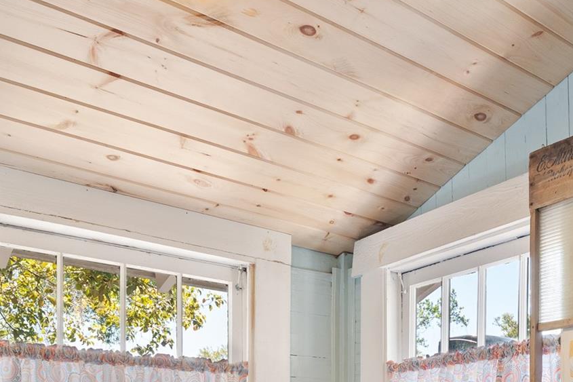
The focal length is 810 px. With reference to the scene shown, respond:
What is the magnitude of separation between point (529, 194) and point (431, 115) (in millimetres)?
419

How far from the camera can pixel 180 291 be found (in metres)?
2.99

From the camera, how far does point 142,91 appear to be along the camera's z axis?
2396 millimetres

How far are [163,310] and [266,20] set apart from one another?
3.92 feet

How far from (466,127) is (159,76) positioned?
1039 millimetres

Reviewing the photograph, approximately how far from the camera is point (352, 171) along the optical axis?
2.86 metres

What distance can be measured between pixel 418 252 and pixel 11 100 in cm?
147

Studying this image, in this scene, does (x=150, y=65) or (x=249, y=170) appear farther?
(x=249, y=170)

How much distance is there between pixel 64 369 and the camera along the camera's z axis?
102 inches

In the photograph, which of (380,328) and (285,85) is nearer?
(285,85)

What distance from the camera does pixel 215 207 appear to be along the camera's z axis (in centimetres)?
298

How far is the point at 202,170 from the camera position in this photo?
2.76 meters

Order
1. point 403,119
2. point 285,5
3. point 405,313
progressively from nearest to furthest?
point 285,5 → point 403,119 → point 405,313

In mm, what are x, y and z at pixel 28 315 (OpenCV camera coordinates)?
(-818, 400, 2637)

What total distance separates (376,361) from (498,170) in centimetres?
89

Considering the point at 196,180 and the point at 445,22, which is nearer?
the point at 445,22

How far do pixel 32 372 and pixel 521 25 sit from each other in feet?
5.92

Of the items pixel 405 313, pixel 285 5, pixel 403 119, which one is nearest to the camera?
pixel 285 5

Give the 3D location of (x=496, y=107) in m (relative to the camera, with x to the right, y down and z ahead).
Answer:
(0.69, -0.28, 2.65)

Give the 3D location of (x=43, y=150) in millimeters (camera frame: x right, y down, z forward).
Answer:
(-737, -120, 2564)

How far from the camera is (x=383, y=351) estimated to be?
3.07 m

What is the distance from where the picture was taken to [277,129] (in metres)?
2.62

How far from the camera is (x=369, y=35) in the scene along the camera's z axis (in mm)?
2315
